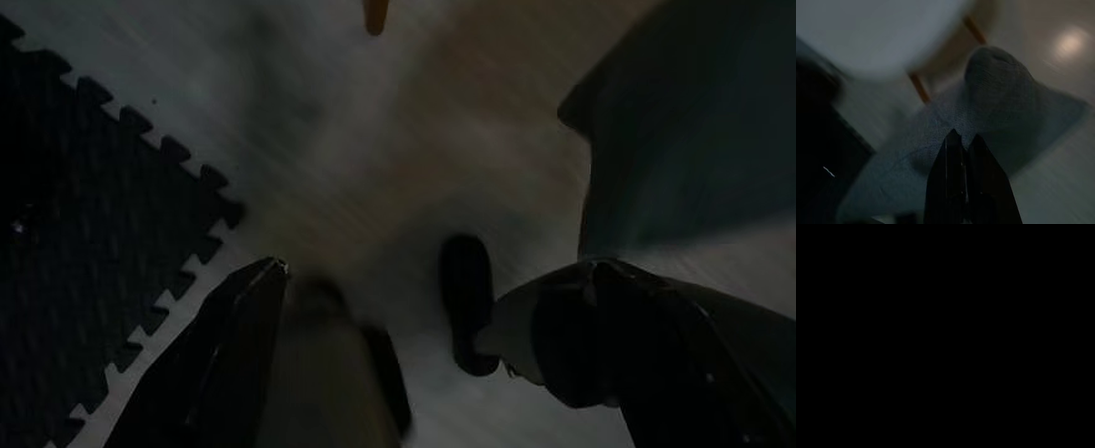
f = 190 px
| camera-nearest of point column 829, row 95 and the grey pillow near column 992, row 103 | The grey pillow near column 992, row 103 |
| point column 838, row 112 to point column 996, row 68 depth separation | 733mm |
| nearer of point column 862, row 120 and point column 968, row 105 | Point column 968, row 105 |
